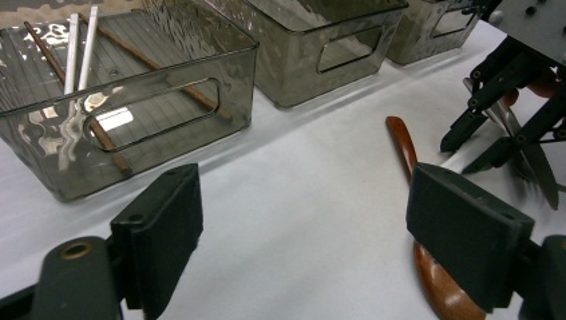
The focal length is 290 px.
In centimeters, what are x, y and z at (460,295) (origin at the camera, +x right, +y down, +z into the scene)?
(10.1, 7.7, 16.4)

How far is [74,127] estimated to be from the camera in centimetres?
15.4

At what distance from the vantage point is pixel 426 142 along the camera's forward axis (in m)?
0.268

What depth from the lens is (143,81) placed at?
161mm

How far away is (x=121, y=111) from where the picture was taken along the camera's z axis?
0.794ft

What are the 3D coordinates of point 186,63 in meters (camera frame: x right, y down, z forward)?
(-0.057, -0.057, 0.171)

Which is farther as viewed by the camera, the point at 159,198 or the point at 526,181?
the point at 526,181

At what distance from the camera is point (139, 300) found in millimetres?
68

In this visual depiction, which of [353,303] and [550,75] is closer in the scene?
[353,303]

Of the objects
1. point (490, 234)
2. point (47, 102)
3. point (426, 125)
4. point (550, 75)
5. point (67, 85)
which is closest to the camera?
point (490, 234)

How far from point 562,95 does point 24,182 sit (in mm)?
362

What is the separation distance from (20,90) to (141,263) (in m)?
0.279

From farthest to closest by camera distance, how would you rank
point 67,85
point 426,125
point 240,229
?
point 426,125 → point 67,85 → point 240,229

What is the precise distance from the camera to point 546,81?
8.37 inches

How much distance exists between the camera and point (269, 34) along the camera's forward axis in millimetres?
233

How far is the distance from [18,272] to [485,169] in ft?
1.086

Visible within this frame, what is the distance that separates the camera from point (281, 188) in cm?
21.4

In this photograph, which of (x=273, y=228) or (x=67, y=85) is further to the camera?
(x=67, y=85)

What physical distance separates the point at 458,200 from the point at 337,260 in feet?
0.396

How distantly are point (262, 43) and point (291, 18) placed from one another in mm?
196

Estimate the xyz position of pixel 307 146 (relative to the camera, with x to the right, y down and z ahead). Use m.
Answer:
(0.020, -0.011, 0.246)

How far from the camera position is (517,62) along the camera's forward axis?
0.208m

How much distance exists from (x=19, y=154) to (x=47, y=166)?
14 mm
